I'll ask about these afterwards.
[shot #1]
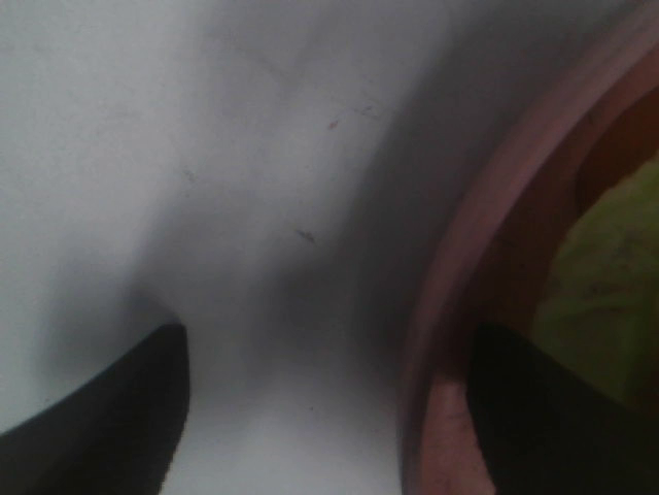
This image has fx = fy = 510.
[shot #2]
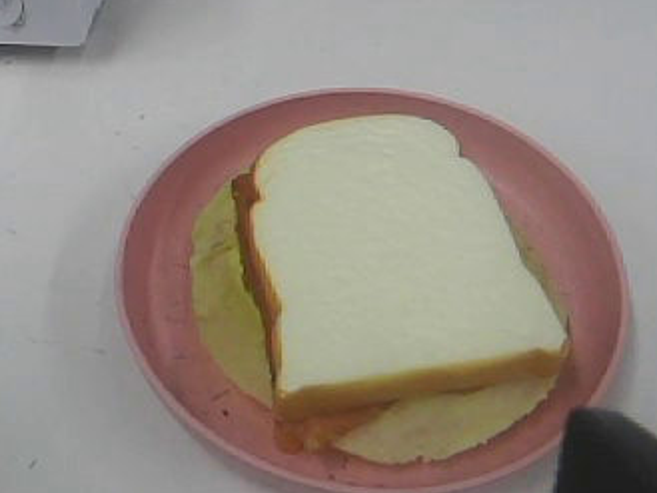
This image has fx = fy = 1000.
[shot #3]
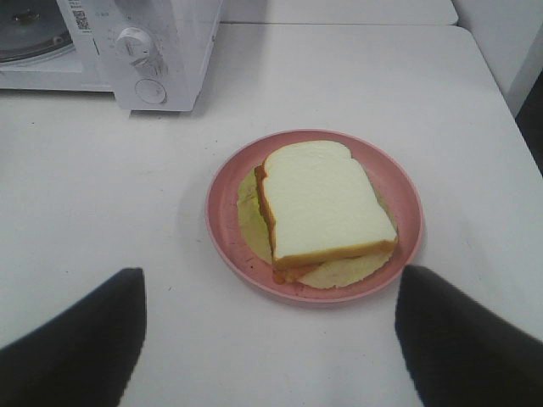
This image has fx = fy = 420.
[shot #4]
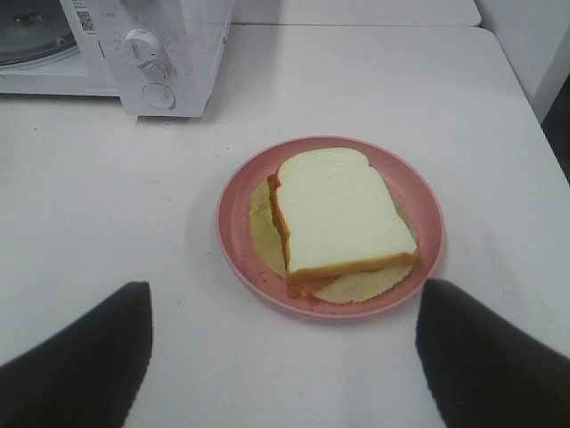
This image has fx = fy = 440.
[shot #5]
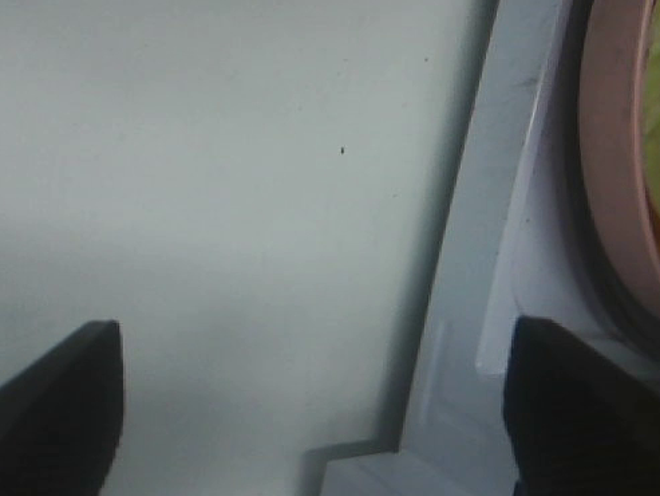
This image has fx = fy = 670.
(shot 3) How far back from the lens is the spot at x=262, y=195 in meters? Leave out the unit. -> 0.401
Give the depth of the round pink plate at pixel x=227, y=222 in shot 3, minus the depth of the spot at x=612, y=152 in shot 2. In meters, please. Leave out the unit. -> -0.077
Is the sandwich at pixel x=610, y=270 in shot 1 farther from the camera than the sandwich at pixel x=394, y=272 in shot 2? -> No
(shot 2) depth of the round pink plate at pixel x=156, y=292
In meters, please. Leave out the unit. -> 0.425
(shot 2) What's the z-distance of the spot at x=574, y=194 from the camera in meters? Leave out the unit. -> 0.445
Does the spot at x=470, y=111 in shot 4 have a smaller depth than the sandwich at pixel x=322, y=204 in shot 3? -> No
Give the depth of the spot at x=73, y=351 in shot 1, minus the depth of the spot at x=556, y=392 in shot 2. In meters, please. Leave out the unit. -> -0.272
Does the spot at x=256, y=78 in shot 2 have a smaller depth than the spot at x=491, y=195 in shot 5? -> No
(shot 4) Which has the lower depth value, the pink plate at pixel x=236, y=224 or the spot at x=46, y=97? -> pink plate at pixel x=236, y=224
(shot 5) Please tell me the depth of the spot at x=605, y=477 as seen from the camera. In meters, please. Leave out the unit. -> 0.091
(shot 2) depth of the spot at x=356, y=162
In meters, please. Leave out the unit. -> 0.422
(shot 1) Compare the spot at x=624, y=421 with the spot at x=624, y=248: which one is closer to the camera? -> spot at x=624, y=421
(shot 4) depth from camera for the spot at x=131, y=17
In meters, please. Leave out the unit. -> 0.434
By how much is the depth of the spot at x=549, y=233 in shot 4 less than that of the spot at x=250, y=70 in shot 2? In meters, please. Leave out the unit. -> 0.100
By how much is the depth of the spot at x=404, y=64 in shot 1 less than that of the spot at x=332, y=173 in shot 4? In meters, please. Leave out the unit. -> 0.311
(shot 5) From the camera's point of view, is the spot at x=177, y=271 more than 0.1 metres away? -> Yes
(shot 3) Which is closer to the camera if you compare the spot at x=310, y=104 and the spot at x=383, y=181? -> spot at x=383, y=181
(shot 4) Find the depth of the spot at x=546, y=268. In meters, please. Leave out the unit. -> 0.407
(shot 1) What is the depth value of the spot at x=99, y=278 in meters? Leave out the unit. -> 0.114
